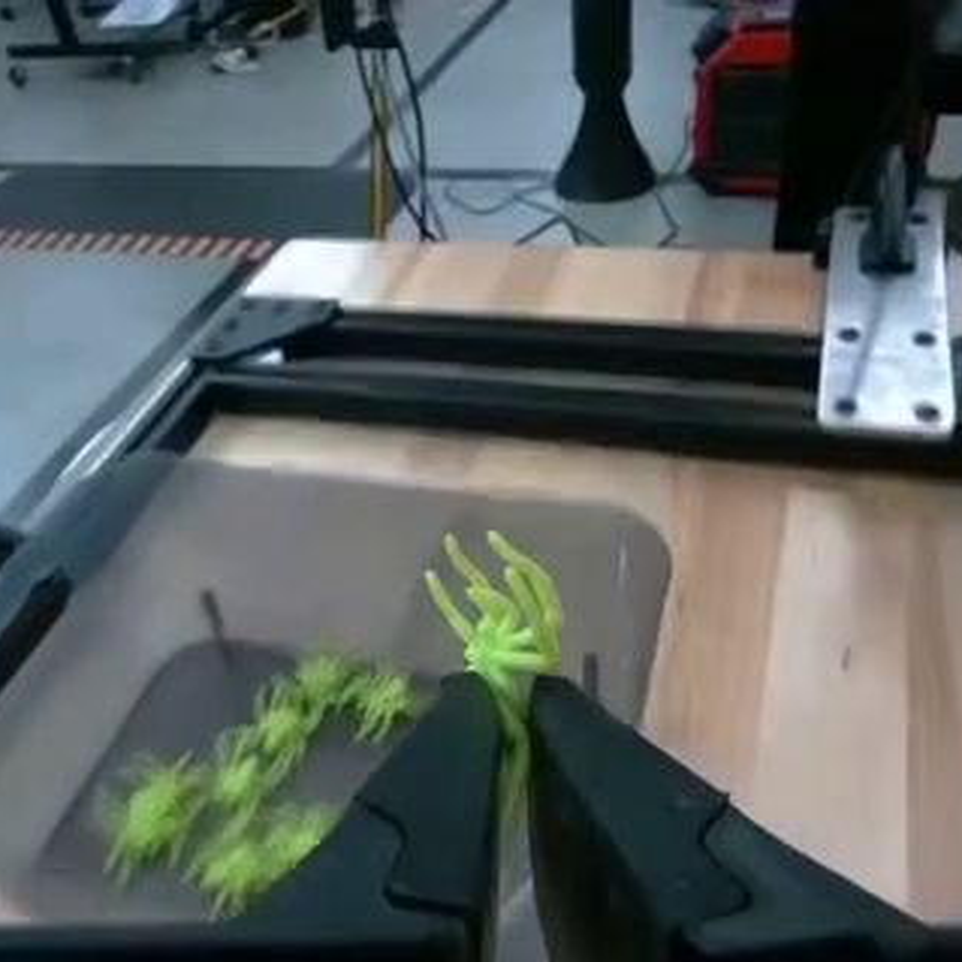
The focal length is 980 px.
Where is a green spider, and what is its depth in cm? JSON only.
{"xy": [152, 818], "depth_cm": 31.0}
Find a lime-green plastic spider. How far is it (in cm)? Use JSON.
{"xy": [284, 725], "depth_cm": 33.1}
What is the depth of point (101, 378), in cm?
219.2
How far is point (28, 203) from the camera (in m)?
2.980
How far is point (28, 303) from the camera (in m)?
2.514
